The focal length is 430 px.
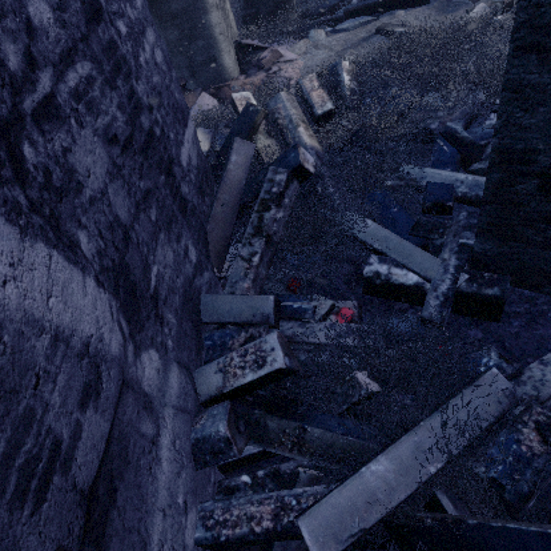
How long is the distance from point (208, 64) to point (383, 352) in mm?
5199

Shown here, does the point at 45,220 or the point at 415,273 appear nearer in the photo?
the point at 45,220

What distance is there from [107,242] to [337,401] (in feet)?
4.91

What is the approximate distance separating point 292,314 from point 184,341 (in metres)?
0.84

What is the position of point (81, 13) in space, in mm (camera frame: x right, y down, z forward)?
(-925, -1247, 1915)

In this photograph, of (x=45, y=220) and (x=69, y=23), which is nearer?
(x=45, y=220)

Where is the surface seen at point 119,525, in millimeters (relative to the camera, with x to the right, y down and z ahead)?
(-583, 920, 1553)

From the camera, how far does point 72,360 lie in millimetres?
1323

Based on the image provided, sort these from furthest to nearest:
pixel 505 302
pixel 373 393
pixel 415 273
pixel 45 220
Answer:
1. pixel 415 273
2. pixel 505 302
3. pixel 373 393
4. pixel 45 220

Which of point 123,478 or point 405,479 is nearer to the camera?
point 123,478

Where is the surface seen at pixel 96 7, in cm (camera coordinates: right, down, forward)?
(-93, -139, 209)

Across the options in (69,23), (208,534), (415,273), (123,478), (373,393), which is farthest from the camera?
(415,273)

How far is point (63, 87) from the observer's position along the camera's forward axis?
5.80ft

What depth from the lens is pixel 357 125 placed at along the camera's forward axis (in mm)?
4251

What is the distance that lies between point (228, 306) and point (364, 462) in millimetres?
1267

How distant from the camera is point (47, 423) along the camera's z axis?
1.15 m

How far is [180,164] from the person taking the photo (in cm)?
302

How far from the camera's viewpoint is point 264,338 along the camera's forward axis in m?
2.39

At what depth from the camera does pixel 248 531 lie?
1.93 meters

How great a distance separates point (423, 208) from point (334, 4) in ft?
17.8

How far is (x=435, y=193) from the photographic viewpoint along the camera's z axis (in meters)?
3.35

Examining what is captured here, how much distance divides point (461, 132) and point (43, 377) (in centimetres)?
393

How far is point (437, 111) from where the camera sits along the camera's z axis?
14.0 feet
